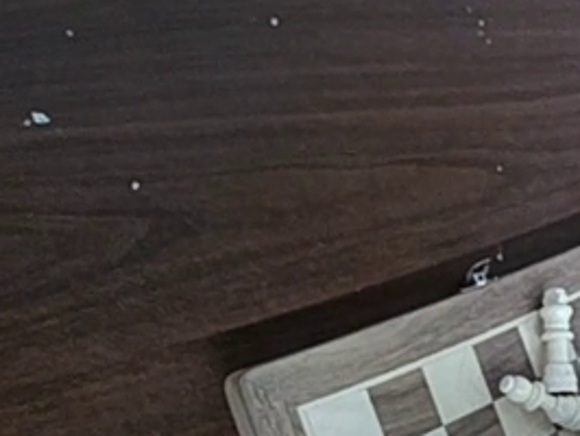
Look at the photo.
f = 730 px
1. What's the camera depth reading for the point at (20, 424) in cm? A rough figure will do. Reply in plain English.
From the lens, the point at (20, 424) is about 29 centimeters away.
2. Can you tell how far the point at (164, 273) is from the camera in cm? A rough figure will do. Reply in plain English.
In this image, the depth of the point at (164, 273) is roughly 33 centimeters.
3. depth from camera for the point at (243, 138)
(Unit: cm) A rough figure will do. Reply in plain English.
The estimated depth of the point at (243, 138) from the camera is 36 centimeters.
4. Range to the point at (62, 68) in cm? A rough figure will do. Reply in plain English.
The camera sees the point at (62, 68) at a depth of 34 centimeters.
5. The point at (293, 214) — depth in cm? A rough figure will do. Reply in plain English.
The distance between the lens and the point at (293, 214) is 36 centimeters.
6. The point at (49, 171) — depth in cm? A rough figure will do. Reply in plain English.
The point at (49, 171) lies at roughly 32 centimeters from the camera.
